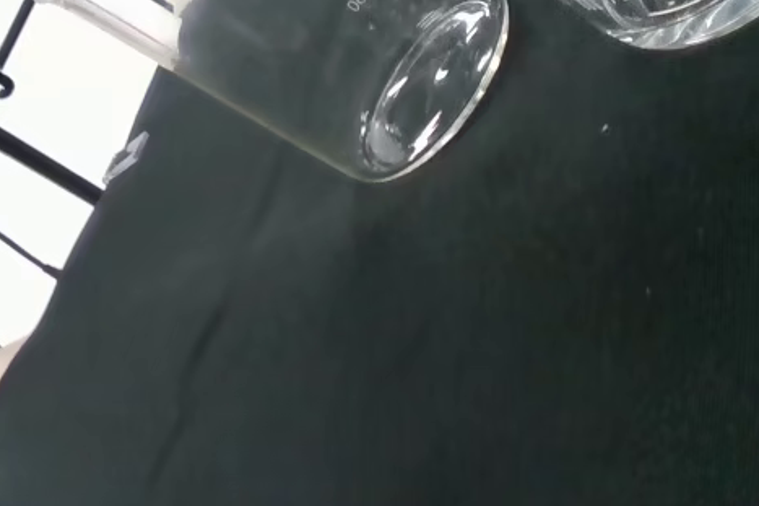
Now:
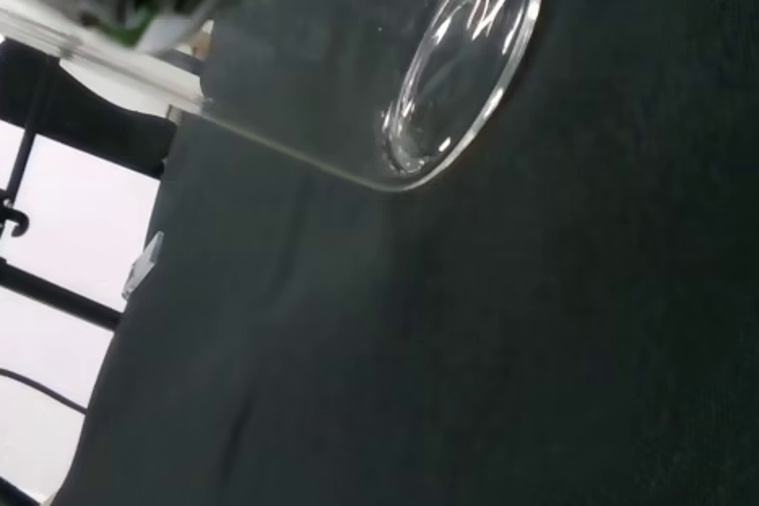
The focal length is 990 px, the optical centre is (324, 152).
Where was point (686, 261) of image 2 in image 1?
[542, 304]
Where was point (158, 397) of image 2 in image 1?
[132, 284]
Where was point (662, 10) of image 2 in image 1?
[571, 118]
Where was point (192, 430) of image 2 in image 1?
[163, 321]
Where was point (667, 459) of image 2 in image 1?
[501, 426]
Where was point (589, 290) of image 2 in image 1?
[481, 304]
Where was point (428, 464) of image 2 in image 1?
[352, 394]
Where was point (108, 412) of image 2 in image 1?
[80, 283]
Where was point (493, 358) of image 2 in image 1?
[410, 332]
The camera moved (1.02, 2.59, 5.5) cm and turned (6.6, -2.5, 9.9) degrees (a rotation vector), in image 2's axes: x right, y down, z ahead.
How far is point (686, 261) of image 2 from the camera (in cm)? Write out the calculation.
Match in image 1: (542, 304)
Lens distortion: small
Corrected for the turn = (542, 304) rotated by (-6.6, 2.5, -9.9) degrees = (627, 380)
Shift in y = 380 − 261 = 119 px
Pixels from centre = 380 − 152 = 228 px
Depth = (focal length × move down − pixels from centre × move ahead) ÷ shift = (990 × 2.59 − 228 × 5.5) ÷ 119 = (2564.1 − 1254) ÷ 119 = 1310.1 ÷ 119 = 11.0 cm
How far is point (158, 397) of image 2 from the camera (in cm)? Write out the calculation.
Match in image 1: (132, 284)
Lens distortion: small
Corrected for the turn = (132, 284) rotated by (-6.6, 2.5, -9.9) degrees = (208, 429)
Shift in x = 208 − 158 = 50 px
Pixels from centre = 208 − 324 = -116 px
Depth = (focal length × move right − pixels from centre × move ahead) ÷ shift = (990 × 1.02 − (-116) × 5.5) ÷ 50 = (1009.8 − (-638)) ÷ 50 = 1647.8 ÷ 50 = 33.0 cm
